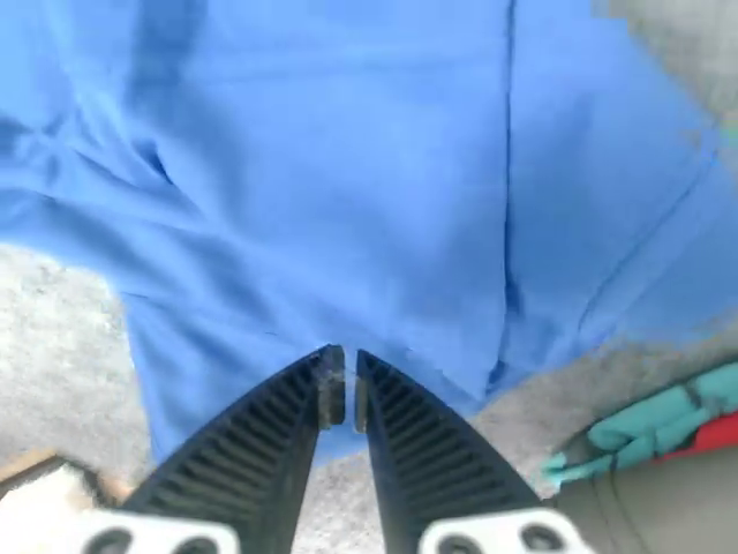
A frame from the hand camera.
Q: What's the camera depth reading for the surface at (x=637, y=519) (millimeters)? A rough figure will do. Just the number.
A: 147
Q: What's the camera depth reading for the blue cloth near (x=346, y=173) (millimeters)? A rough figure will do. Just the number.
A: 154
Q: What's the camera depth reading for the surface at (x=654, y=301) (millimeters)? A rough figure will do. Just the number.
A: 163
Q: What's the camera depth reading for the surface at (x=557, y=244) (millimeters)? A rough figure will do. Just the number.
A: 153
Q: What's the camera depth reading for the surface at (x=562, y=434) (millimeters)? A rough figure will do. Just the number.
A: 200
Q: What's the camera depth reading for the surface at (x=546, y=148) (millimeters)? A rough figure will do. Just the number.
A: 143
